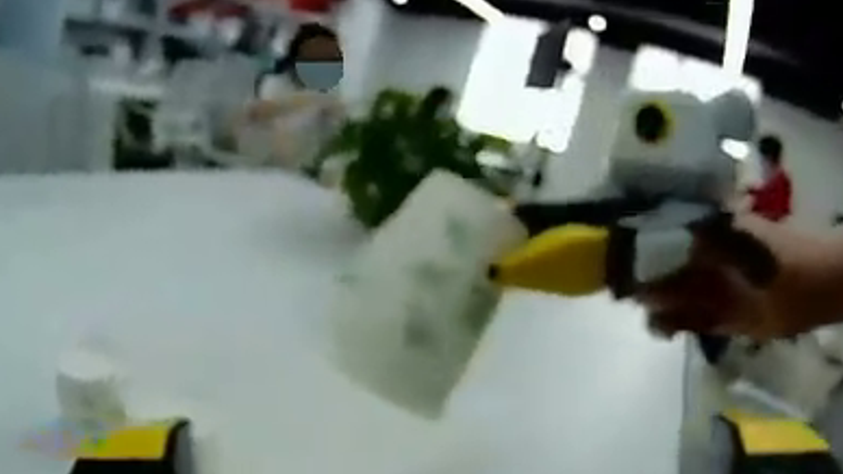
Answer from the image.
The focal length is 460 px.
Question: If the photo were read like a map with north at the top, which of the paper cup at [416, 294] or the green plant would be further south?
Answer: the paper cup

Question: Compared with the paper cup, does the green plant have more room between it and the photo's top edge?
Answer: no

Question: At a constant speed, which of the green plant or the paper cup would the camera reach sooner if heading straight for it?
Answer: the paper cup

